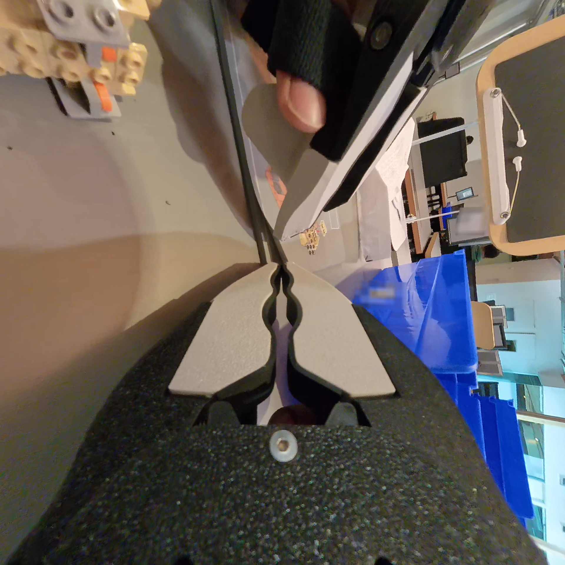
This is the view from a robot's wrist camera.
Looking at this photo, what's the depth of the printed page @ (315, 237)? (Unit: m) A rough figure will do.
0.20
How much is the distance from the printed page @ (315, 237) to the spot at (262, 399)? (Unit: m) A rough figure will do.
0.15
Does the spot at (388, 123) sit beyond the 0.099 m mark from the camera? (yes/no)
Yes.
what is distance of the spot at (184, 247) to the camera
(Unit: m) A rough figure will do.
0.11
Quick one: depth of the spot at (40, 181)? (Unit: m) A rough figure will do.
0.07
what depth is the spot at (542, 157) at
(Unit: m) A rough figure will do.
0.38
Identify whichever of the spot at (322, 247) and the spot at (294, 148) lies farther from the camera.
spot at (322, 247)
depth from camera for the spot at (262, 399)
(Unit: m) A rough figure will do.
0.07
